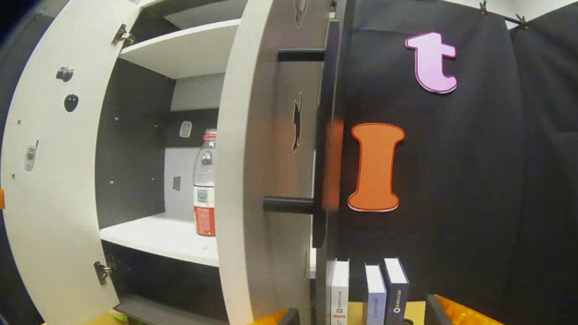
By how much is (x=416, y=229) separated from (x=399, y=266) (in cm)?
30.3

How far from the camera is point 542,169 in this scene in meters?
0.613

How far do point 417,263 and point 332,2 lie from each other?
87.9 cm

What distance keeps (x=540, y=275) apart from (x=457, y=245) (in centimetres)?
35.3

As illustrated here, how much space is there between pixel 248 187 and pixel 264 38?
3.46 inches

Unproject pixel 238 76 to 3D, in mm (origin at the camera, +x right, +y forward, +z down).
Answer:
(-27, 127, -48)

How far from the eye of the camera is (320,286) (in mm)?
356

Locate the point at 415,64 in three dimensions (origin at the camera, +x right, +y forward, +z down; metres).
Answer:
(0.416, 0.819, -0.407)

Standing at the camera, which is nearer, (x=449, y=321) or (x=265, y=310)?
(x=449, y=321)

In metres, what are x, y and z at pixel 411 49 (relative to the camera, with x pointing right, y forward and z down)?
(0.410, 0.827, -0.482)

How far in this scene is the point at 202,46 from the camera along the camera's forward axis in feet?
1.797

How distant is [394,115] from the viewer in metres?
0.819

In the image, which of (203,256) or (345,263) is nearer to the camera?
(203,256)

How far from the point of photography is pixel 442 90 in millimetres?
795

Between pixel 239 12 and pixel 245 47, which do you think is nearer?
pixel 245 47

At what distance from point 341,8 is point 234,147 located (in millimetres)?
386

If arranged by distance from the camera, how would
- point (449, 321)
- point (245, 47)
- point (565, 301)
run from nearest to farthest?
point (449, 321) → point (245, 47) → point (565, 301)

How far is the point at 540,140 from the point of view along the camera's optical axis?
2.070 ft

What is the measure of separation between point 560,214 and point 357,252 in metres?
0.723

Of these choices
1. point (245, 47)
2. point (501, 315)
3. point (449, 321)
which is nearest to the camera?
point (449, 321)

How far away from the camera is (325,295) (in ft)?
1.173

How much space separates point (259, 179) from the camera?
0.147 metres

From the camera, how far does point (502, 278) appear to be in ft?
2.184
